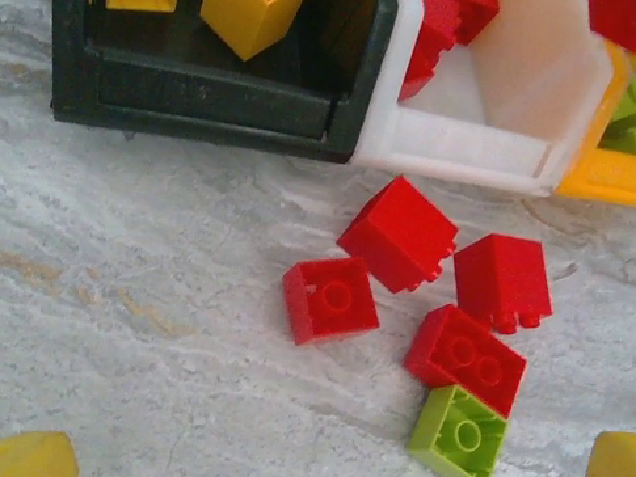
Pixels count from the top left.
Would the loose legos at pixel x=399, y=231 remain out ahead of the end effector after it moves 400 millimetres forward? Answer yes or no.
No
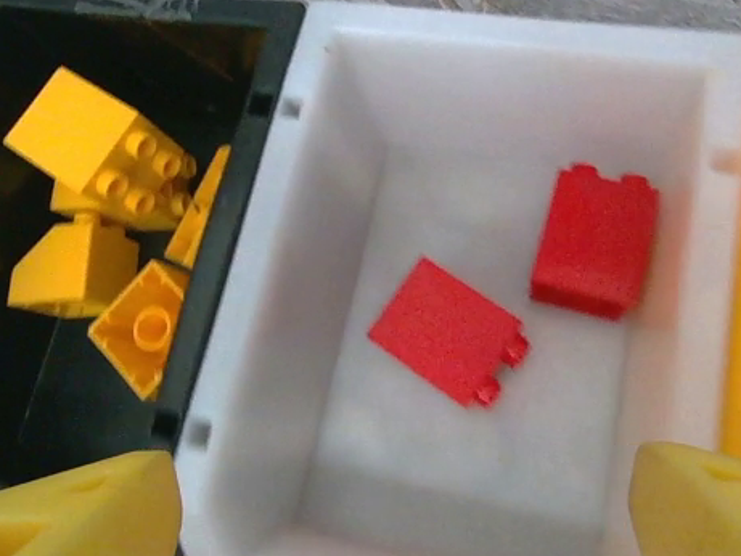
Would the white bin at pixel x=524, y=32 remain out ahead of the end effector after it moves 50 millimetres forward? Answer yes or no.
Yes
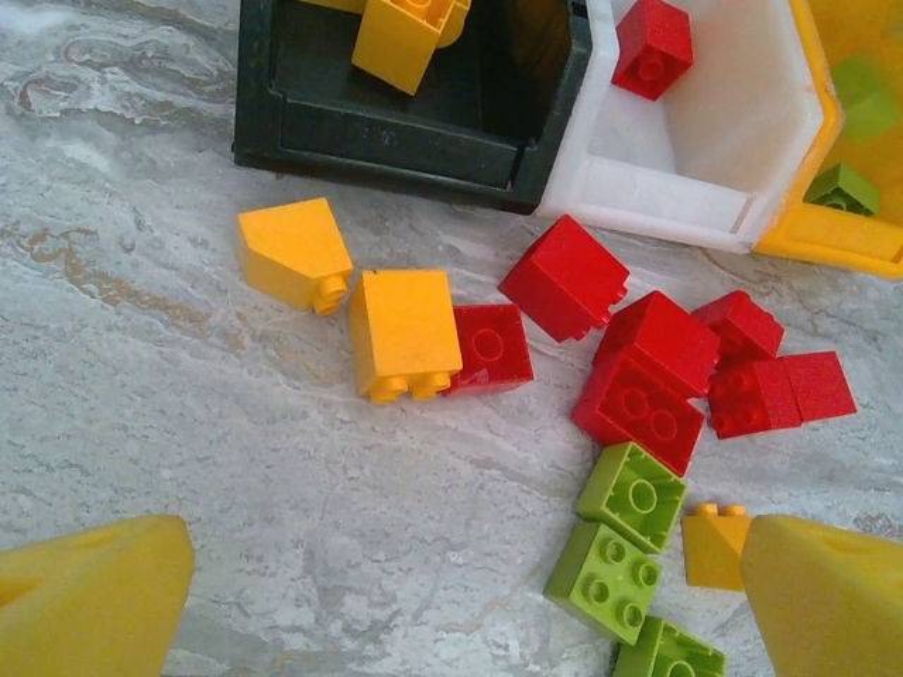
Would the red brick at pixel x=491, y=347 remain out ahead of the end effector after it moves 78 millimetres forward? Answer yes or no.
Yes
